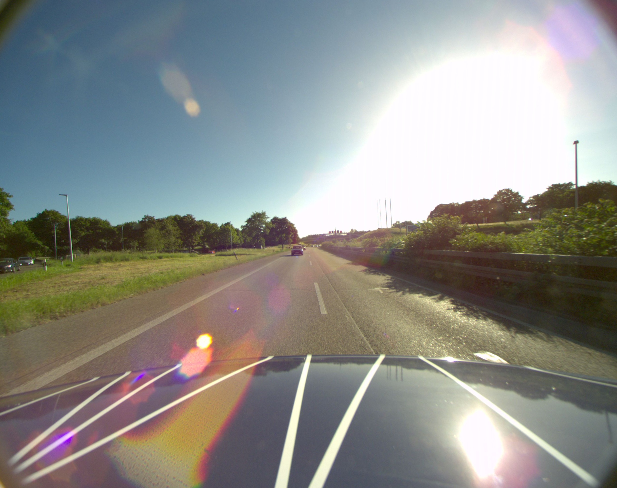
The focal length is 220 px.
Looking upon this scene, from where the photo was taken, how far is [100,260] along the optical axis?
26.1m

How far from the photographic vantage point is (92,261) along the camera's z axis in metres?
25.0

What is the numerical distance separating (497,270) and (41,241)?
328 ft

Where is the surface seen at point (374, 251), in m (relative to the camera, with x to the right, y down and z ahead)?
(5.32, 0.41, 17.76)

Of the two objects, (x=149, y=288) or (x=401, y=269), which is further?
(x=401, y=269)

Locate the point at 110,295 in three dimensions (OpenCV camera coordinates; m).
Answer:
(-6.43, 1.56, 6.98)

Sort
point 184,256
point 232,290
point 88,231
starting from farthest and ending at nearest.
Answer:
point 88,231
point 184,256
point 232,290

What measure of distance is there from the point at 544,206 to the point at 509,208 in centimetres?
1039

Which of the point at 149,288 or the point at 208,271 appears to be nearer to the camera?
the point at 149,288

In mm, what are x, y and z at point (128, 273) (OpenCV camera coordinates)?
(-11708, 1781, 14036)

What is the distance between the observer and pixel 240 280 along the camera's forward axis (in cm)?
1079

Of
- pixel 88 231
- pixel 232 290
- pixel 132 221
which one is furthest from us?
pixel 132 221

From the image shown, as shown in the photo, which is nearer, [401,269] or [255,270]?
[401,269]

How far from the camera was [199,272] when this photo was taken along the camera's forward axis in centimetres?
1283

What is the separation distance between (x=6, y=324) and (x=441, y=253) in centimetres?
1221

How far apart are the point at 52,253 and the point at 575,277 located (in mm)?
108780

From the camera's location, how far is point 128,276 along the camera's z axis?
521 inches

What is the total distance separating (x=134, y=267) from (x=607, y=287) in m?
25.5

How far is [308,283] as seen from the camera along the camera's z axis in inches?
373

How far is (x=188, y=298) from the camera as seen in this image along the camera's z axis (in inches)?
284

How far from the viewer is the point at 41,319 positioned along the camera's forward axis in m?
4.95

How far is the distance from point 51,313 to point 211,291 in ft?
12.8

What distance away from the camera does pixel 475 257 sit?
22.5 feet
